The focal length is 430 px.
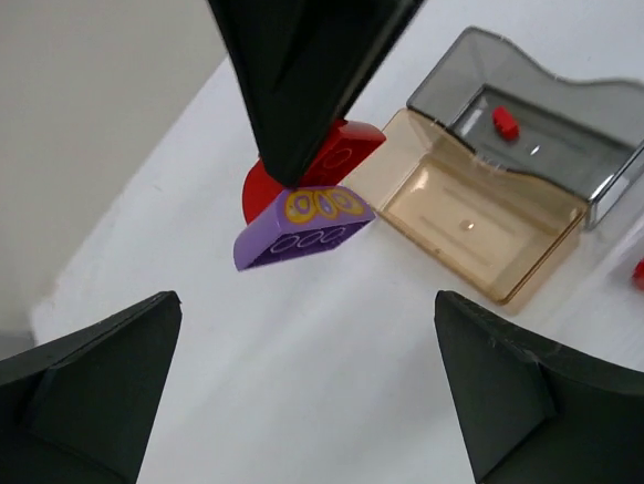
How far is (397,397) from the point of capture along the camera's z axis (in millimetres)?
336

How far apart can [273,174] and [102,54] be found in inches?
18.75

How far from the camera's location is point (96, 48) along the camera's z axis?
511 millimetres

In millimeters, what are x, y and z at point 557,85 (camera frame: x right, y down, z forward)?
(191, -126, 352)

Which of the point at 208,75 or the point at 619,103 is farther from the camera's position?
the point at 208,75

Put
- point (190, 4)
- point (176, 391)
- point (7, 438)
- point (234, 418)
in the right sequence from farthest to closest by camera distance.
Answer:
1. point (190, 4)
2. point (176, 391)
3. point (234, 418)
4. point (7, 438)

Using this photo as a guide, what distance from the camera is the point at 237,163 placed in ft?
1.715

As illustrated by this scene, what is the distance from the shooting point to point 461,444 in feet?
0.992

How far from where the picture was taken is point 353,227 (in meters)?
0.191

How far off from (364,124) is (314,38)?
4.8 cm

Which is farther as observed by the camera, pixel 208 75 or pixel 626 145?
pixel 208 75

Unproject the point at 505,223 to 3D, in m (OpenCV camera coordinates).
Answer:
(0.143, -0.015, 0.339)

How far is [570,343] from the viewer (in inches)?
11.41

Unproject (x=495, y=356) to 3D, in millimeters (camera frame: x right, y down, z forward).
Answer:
(39, 26, 98)

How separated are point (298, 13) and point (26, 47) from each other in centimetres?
48.9

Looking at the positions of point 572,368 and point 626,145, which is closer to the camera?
point 572,368

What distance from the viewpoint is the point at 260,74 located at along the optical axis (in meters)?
0.142

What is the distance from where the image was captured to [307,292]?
1.348ft

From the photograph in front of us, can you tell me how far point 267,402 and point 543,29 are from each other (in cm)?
41.1

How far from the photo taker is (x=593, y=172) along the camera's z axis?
0.315m

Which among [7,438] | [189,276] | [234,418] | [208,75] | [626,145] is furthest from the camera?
[208,75]

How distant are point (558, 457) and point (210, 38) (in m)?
0.632

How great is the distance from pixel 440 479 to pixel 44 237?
1.948 ft
